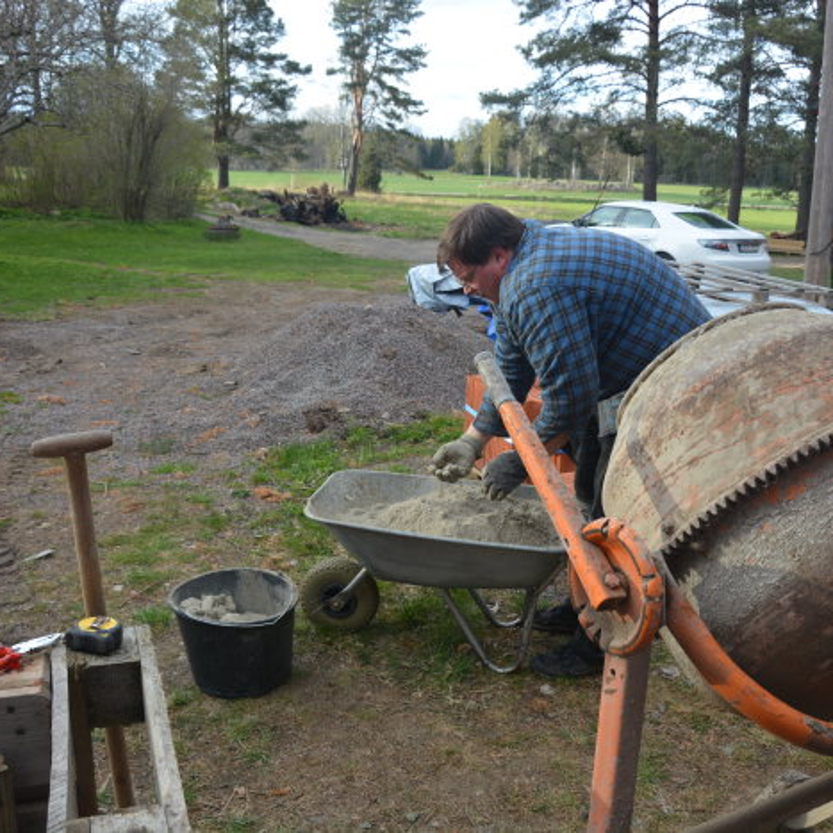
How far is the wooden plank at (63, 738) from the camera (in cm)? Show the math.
Edges: (64, 648), (61, 832)
True span across the line of sight: about 33.1 cm
Span in the image = sqrt((64 - 61)^2 + (832 - 648)^2) = 184 px
Focal length: about 950 px
Distance from the camera = focal length * true span / span in the image = 950 * 33.1 / 184 = 170.9 cm
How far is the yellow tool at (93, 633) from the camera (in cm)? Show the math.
Edges: (63, 635), (123, 635)
True span across the line of sight: about 13.4 cm
Span in the image = 123 - 63 = 60 px
Distance from the camera = focal length * true span / span in the image = 950 * 13.4 / 60 = 212.2 cm
